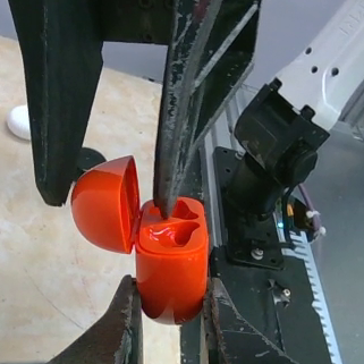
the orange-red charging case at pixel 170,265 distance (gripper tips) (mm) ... 36
